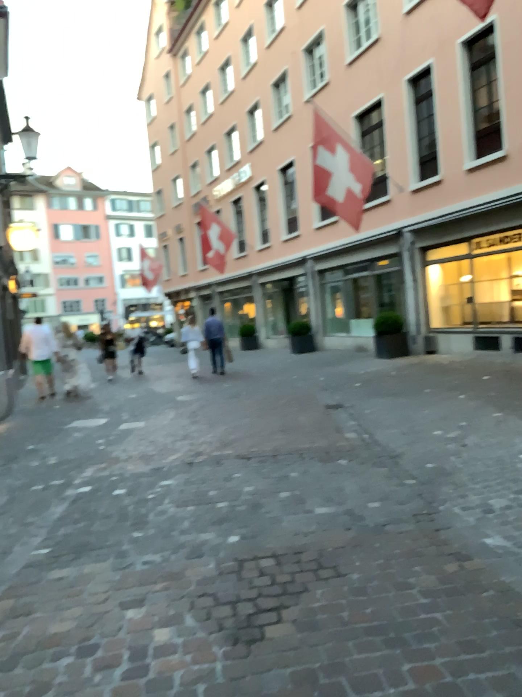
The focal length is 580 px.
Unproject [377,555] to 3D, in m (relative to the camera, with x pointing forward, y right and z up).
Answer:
(3.03, 0.61, -1.12)

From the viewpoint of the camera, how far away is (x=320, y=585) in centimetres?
273

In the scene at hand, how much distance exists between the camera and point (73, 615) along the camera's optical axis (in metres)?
2.64

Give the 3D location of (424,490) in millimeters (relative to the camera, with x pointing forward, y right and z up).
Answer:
(4062, 1147, -1040)

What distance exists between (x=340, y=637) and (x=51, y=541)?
2082mm

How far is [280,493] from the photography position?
4.22 meters

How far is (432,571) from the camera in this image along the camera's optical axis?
280cm

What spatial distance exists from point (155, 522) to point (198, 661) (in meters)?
1.64

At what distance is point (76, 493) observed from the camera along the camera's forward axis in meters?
4.59

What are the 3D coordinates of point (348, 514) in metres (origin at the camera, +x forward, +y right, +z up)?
(3.68, 0.56, -1.10)

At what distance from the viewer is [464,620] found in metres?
2.35

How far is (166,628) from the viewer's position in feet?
8.03

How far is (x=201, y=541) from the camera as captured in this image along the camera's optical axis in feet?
11.1

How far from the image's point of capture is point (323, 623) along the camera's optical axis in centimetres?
239
